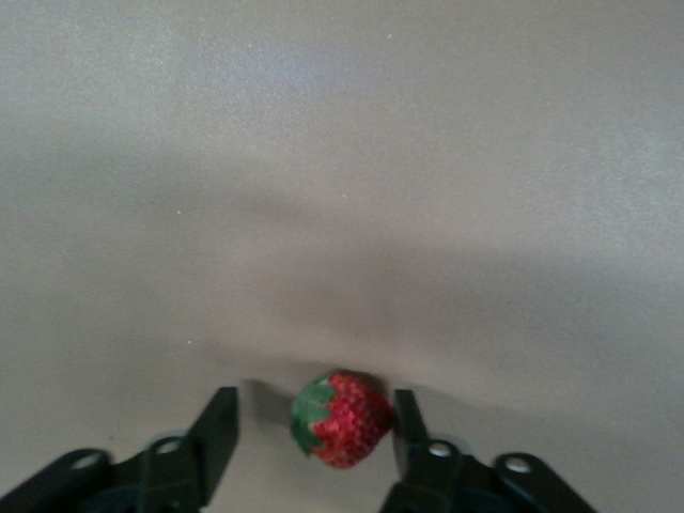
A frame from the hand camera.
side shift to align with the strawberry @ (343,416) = 1.0 cm to the right.
